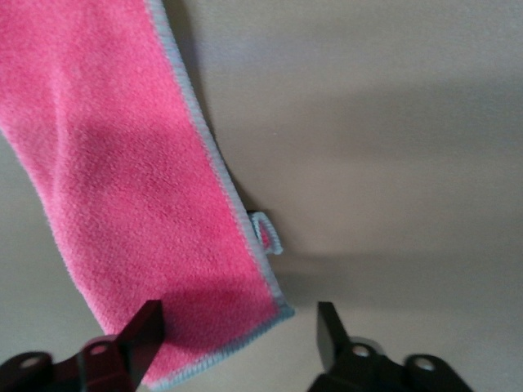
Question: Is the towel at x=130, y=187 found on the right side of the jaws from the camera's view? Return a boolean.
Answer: false

